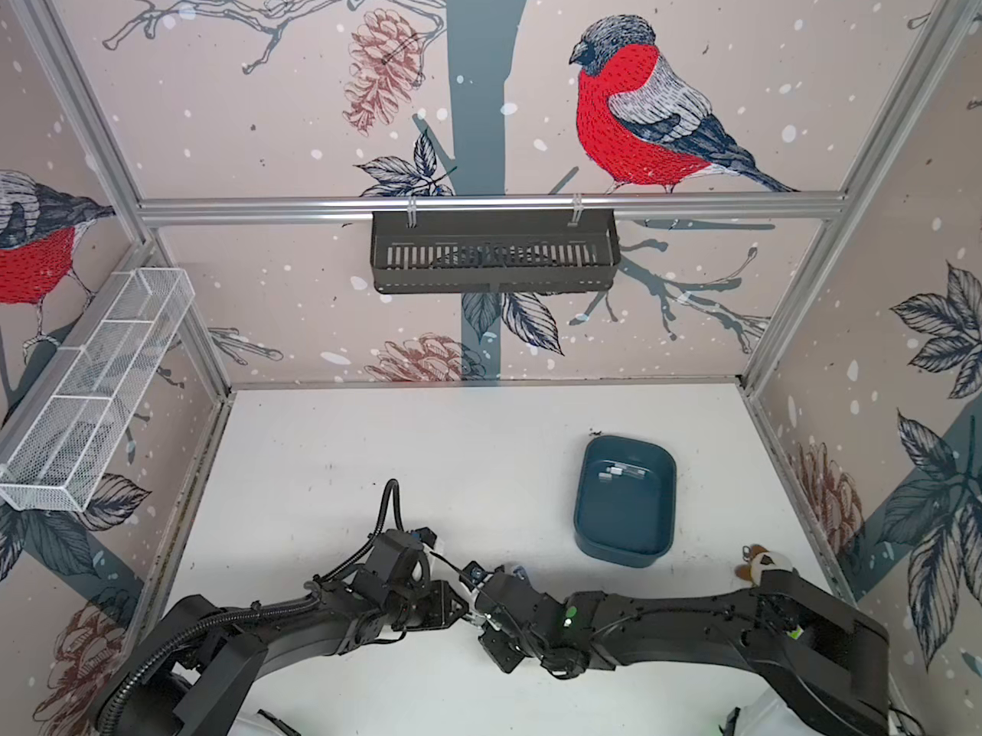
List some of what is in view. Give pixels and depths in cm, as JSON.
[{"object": "teal plastic tray", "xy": [625, 488], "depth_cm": 106.0}]
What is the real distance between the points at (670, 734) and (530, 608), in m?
0.335
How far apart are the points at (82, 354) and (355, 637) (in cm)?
55.2
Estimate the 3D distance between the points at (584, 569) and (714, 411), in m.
0.505
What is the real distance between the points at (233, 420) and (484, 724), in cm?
78.3
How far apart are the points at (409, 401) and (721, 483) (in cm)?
65.9
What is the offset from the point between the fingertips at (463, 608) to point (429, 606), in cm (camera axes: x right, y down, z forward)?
-4.9, -3.2, -9.1
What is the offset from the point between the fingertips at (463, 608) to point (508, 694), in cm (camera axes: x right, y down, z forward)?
6.7, 11.1, -5.3
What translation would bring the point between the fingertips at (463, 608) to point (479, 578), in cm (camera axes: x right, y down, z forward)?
2.1, -7.8, -11.7
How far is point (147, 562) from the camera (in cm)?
100.8
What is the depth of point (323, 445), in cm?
113.2
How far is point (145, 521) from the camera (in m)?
1.004
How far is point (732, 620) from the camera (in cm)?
49.5
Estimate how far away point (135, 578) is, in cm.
96.6
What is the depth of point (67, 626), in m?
0.806
